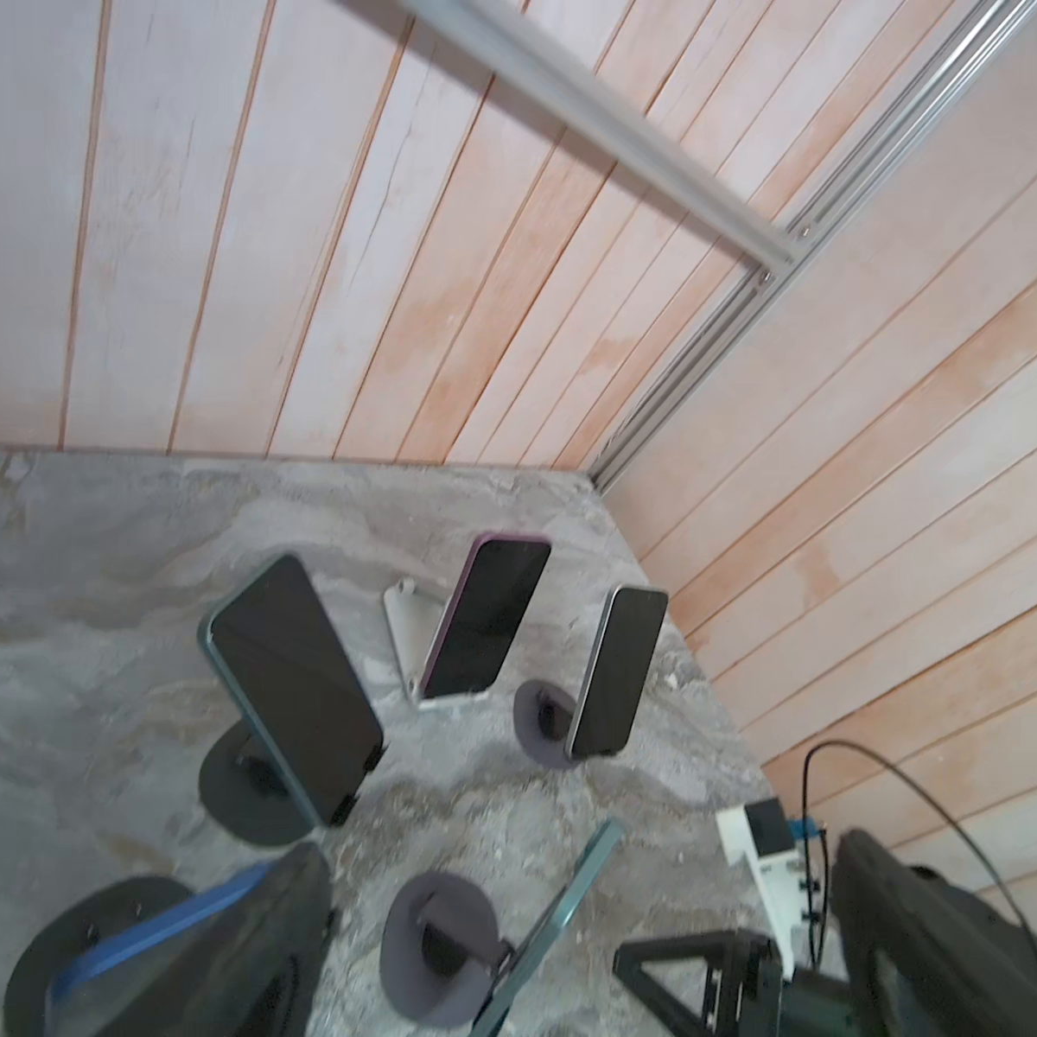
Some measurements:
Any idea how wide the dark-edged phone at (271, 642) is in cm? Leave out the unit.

6.7

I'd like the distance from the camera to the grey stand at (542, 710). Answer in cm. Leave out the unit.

55.3

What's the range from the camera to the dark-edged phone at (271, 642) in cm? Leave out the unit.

31.1

